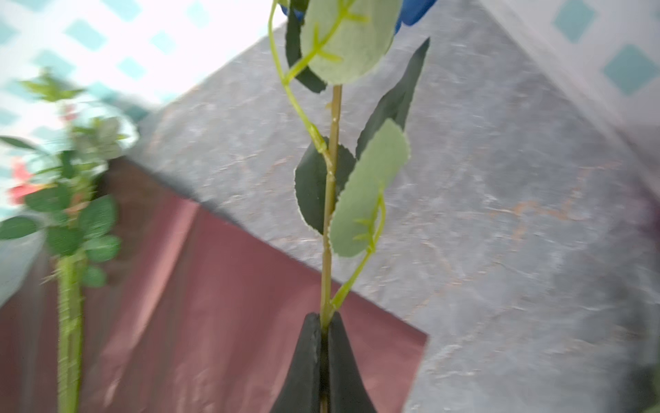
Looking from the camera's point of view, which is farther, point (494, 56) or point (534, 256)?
point (494, 56)

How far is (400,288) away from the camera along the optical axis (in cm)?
18.6

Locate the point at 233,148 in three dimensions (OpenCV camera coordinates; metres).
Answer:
(-0.109, -0.055, 0.278)

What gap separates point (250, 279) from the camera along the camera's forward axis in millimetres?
230

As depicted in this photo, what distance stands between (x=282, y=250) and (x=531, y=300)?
0.196m

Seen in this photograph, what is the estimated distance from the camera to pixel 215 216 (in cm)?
26.1

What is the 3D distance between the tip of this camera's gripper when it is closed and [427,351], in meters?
0.122

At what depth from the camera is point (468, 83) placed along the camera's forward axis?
0.206 meters

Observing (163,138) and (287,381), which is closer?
(287,381)

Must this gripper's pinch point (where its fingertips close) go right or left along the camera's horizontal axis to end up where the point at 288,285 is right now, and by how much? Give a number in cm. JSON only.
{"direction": "left", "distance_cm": 3.3}

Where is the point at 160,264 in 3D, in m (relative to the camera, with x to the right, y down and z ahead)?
(-0.191, 0.072, 0.268)

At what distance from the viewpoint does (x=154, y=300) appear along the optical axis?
260 mm

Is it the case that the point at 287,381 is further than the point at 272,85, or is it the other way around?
the point at 272,85

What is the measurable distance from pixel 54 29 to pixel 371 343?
45.7 centimetres

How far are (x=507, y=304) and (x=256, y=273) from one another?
0.207 m

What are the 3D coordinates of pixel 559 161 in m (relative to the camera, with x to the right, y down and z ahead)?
(0.175, -0.025, 0.171)

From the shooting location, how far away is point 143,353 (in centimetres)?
24.9

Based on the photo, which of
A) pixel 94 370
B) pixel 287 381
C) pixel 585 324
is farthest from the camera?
pixel 94 370

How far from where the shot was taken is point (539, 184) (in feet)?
0.563

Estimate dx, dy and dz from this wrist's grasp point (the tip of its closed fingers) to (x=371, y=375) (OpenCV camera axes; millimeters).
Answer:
(37, 78, 83)

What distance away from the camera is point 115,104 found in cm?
35.5

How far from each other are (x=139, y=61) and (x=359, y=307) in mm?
407

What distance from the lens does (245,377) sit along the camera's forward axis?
20.9cm

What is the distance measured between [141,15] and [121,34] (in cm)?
3.7

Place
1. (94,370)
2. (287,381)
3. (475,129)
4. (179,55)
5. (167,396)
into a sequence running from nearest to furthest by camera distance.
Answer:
(287,381), (475,129), (167,396), (94,370), (179,55)

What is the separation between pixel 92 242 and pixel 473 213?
0.426 m

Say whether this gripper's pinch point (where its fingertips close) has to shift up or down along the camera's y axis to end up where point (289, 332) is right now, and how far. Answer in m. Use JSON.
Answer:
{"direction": "down", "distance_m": 0.062}
